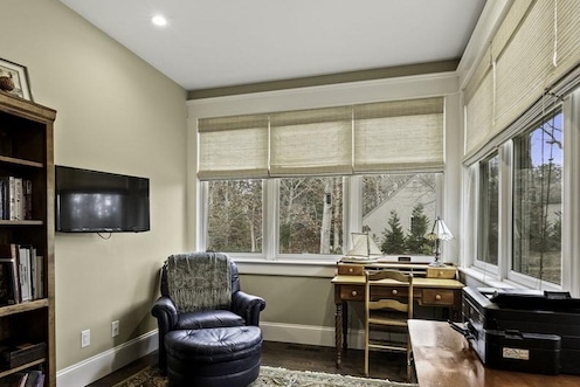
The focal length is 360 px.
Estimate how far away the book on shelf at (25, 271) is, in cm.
210.5
